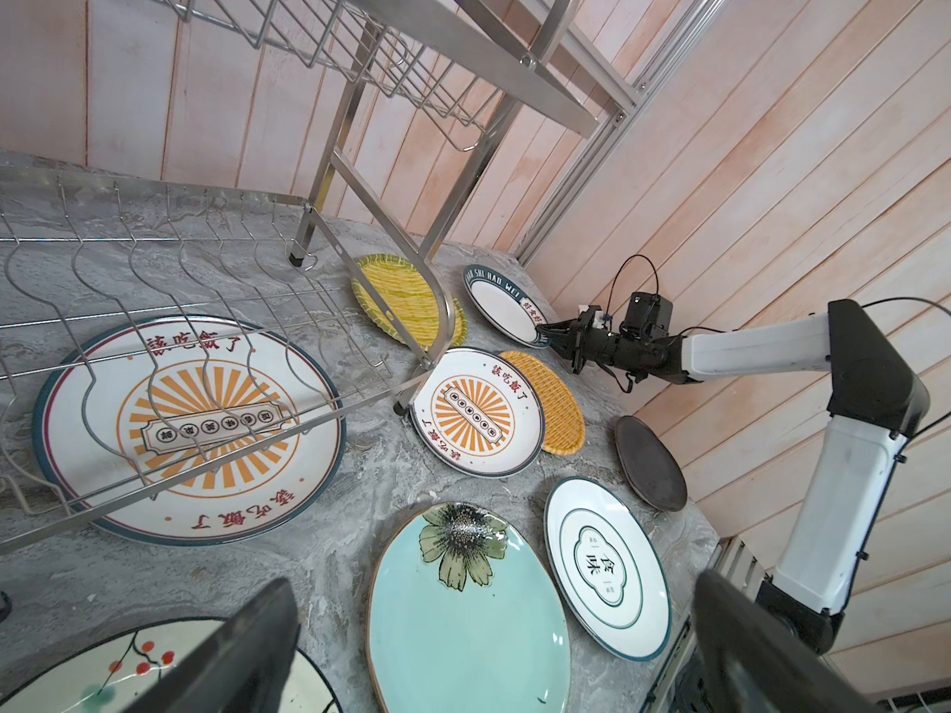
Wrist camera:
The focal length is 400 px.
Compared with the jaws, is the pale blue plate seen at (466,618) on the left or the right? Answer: left
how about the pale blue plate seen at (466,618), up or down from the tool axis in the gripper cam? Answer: down
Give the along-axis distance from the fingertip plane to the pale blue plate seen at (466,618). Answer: 6.2 in
